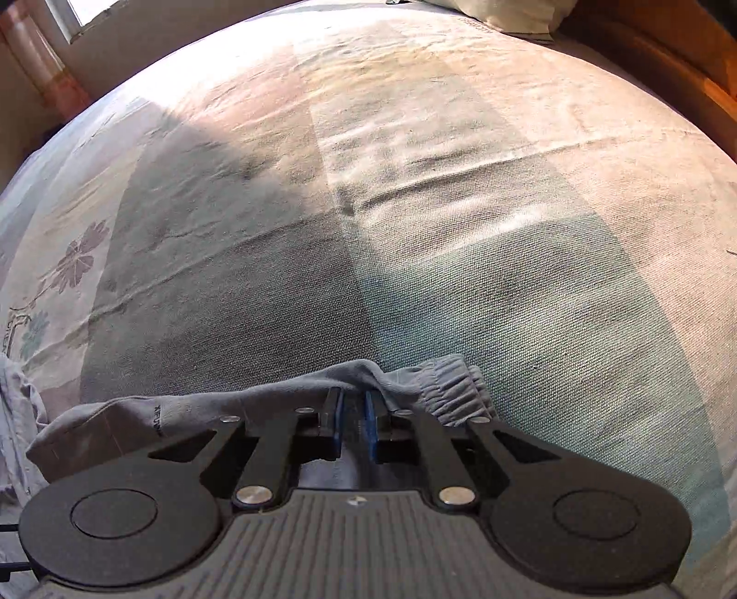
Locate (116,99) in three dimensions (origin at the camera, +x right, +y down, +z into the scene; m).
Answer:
(-0.735, -0.662, 0.690)

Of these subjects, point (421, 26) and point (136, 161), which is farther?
point (421, 26)

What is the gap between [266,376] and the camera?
18.3cm

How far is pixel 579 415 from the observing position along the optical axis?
0.139 m

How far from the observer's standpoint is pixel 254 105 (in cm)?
34.8

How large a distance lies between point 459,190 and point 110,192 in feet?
1.391

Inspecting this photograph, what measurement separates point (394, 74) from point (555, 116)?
18.9cm

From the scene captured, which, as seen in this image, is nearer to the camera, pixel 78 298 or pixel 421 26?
pixel 78 298

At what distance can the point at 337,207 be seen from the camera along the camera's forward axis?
0.763ft

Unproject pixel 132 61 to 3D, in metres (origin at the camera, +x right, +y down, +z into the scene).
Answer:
(-1.490, -1.690, 1.421)

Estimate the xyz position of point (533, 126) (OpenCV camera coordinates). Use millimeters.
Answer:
(157, -170, 242)

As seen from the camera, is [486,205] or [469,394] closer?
[469,394]

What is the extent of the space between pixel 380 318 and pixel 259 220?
12.5 centimetres

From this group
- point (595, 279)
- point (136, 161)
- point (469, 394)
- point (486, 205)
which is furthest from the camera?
point (136, 161)

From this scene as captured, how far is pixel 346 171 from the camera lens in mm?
250

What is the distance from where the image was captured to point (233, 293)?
21.5 cm

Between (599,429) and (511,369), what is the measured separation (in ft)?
0.192

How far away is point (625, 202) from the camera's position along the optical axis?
18.6cm

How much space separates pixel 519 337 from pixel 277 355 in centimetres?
13.2

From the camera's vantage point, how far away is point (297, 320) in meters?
0.196

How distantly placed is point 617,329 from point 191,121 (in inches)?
20.14

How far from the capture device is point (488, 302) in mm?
177

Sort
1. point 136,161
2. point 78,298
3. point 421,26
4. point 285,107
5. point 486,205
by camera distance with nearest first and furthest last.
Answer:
1. point 486,205
2. point 78,298
3. point 285,107
4. point 136,161
5. point 421,26
